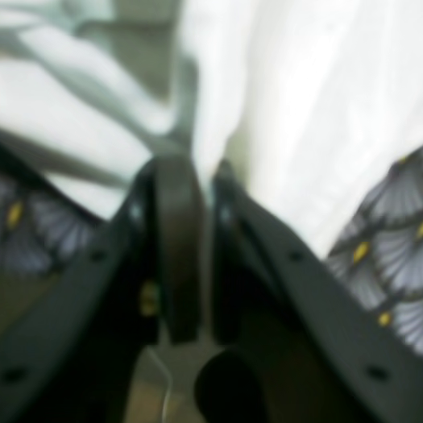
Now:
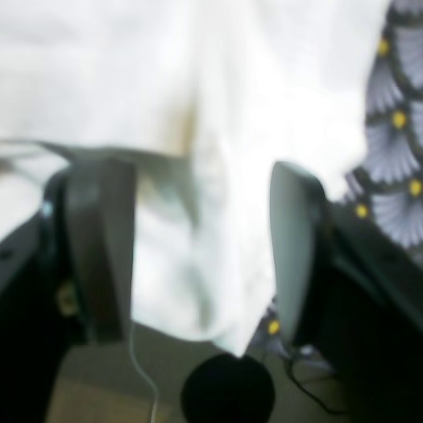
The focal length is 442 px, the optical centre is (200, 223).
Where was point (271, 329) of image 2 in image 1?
hidden
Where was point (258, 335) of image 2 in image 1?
hidden
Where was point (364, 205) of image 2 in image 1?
out of view
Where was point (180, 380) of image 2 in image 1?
[194, 371]
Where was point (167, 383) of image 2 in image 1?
[181, 372]
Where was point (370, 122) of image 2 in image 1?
out of view
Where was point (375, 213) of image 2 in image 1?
out of view
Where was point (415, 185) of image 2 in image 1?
out of view
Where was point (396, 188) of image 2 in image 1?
out of view
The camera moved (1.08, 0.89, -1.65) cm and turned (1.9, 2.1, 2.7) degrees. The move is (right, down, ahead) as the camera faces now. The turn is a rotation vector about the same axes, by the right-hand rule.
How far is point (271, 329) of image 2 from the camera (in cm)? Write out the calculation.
Same point in image 1: hidden, so can't triangulate
Estimated depth: about 18.9 cm
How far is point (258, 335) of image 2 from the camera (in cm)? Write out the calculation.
Same point in image 1: hidden, so can't triangulate
Estimated depth: about 18.8 cm
